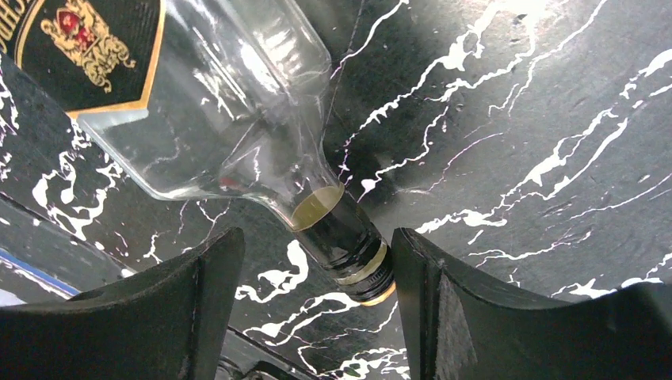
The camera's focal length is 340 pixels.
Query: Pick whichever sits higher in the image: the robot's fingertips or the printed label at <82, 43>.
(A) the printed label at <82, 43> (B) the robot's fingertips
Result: (A) the printed label at <82, 43>
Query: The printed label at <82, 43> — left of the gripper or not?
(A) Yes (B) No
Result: (A) Yes
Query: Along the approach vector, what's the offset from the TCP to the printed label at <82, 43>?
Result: 5 mm
